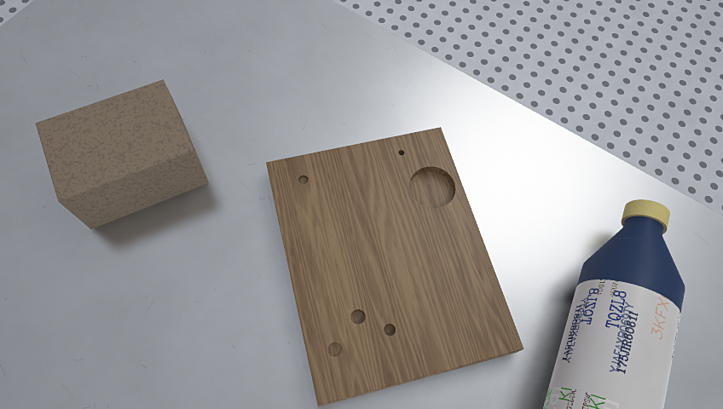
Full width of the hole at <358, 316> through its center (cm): 1.0 cm
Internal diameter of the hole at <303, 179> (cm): 0.8 cm
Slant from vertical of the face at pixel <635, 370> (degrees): 89°
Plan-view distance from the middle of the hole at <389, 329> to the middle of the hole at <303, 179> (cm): 13.0 cm
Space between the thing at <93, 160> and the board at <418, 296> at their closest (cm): 4.7 cm
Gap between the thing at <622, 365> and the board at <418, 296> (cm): 2.1 cm
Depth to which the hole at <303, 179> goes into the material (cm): 0.3 cm
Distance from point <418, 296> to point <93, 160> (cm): 24.3 cm
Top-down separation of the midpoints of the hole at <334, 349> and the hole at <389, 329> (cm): 3.9 cm
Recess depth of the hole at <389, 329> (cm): 0.6 cm
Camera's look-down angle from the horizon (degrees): 66°
